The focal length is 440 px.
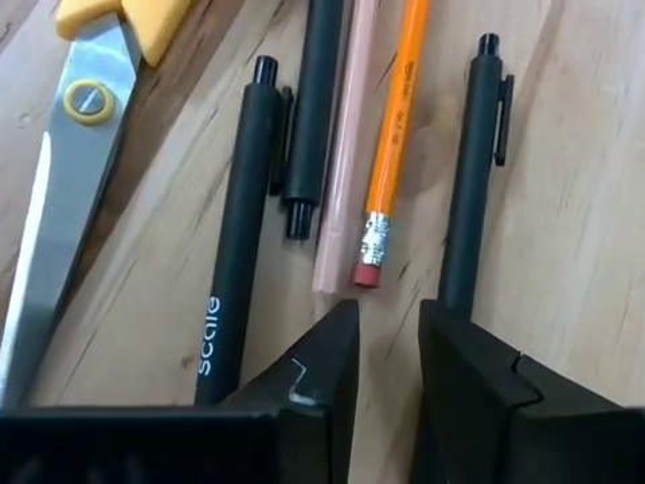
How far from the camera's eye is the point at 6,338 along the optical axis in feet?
0.345

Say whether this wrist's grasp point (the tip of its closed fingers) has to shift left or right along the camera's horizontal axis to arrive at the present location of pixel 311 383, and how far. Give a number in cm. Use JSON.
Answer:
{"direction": "left", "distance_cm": 2.1}

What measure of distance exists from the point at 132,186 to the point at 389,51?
0.086 m

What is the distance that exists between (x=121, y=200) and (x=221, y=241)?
1.14 inches

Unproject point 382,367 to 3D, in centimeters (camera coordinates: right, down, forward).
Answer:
(1.7, 3.5, 11.9)

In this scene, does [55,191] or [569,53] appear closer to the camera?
[55,191]

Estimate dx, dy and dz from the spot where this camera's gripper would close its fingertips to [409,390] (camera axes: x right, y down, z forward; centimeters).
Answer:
(0.5, 2.1, 1.1)

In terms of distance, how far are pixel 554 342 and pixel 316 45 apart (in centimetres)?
11.5

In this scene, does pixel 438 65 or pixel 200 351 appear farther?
pixel 438 65

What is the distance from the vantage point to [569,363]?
0.422 feet

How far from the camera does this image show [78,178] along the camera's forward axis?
111 millimetres

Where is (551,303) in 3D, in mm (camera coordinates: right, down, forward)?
(72, 19, 131)

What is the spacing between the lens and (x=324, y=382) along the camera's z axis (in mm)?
65

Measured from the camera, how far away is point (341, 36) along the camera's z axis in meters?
0.135

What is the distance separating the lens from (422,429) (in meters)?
0.116

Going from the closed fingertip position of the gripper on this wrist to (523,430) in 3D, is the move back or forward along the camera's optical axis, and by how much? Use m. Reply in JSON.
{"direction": "back", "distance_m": 0.055}

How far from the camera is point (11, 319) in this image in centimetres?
10.6

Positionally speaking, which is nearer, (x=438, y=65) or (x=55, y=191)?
(x=55, y=191)

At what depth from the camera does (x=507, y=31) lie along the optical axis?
0.475ft

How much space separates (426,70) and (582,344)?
0.329 ft

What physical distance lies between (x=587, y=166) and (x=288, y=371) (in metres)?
0.129

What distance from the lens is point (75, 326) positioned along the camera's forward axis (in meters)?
0.111

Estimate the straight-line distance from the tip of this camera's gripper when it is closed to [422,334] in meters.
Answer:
0.012

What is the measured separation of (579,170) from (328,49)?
0.092 metres

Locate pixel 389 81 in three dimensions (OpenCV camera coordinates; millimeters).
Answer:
(21, -50, 135)
